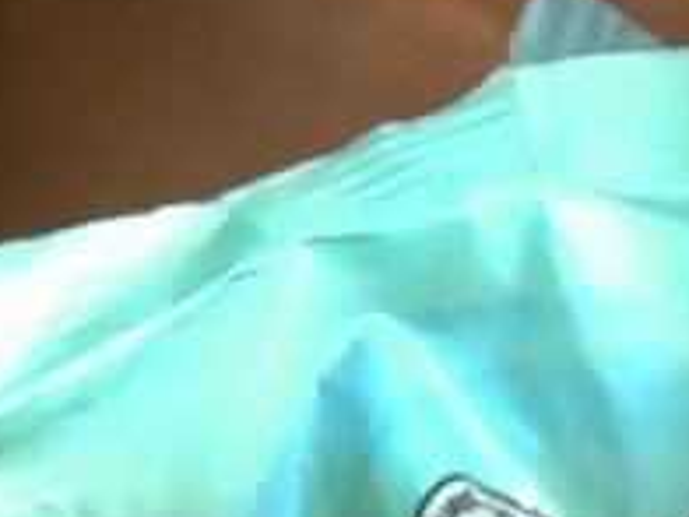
<question>Tell me the distance from the viewpoint to the point at x=33, y=163.</question>
<answer>Around 26.7 centimetres.</answer>
<question>From where this photo was taken, how far away is the point at x=328, y=128?</question>
<answer>About 25.2 centimetres.</answer>
<question>How far into the scene is the point at x=47, y=170, counting from the camera?</question>
<answer>It's 26.6 centimetres away.</answer>
